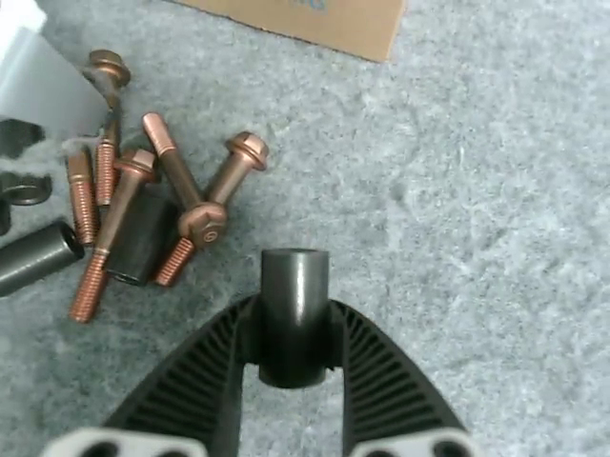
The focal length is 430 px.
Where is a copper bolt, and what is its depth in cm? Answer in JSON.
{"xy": [79, 162], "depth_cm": 18.7}
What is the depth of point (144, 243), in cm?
17.2
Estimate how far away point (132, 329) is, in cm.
17.1
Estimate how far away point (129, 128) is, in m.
0.202
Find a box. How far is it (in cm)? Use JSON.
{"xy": [358, 28], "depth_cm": 20.4}
